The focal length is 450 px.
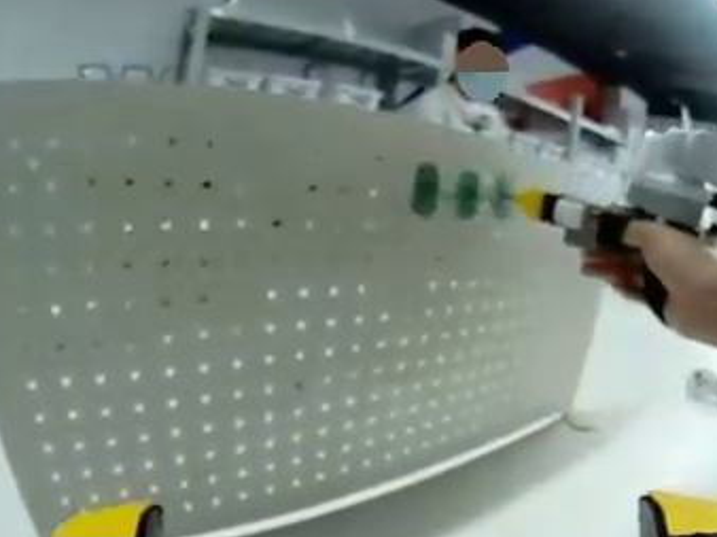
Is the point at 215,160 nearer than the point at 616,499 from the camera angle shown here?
Yes

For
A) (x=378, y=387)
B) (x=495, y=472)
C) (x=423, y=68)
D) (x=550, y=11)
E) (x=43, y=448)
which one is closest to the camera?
(x=43, y=448)

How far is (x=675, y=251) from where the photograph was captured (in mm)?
257

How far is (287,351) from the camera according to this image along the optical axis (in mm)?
338

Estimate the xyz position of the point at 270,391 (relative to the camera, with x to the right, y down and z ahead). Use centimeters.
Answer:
(-7.0, 9.5, 33.8)

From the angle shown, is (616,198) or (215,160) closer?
(215,160)

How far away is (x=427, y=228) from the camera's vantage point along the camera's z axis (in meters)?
0.38

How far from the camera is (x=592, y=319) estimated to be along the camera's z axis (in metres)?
0.60

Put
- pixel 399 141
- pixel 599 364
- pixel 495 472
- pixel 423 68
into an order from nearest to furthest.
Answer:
pixel 399 141 < pixel 495 472 < pixel 599 364 < pixel 423 68

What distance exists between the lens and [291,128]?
0.972 ft

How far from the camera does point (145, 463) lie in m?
0.29

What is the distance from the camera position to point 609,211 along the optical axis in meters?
0.30

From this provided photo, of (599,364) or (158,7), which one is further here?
(158,7)

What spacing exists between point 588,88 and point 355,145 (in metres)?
4.94

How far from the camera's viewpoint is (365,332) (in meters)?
0.37

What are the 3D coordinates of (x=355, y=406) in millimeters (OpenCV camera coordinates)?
(-4, 122, 388)

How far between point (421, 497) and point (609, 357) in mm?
664

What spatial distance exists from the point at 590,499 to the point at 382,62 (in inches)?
110.87

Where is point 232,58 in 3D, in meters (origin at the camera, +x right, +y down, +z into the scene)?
(-0.778, -1.268, 2.445)

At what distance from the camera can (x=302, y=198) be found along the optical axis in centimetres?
31.4

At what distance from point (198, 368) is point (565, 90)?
473.0 centimetres

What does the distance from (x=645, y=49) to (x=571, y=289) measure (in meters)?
4.11

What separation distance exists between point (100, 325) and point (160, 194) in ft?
0.30
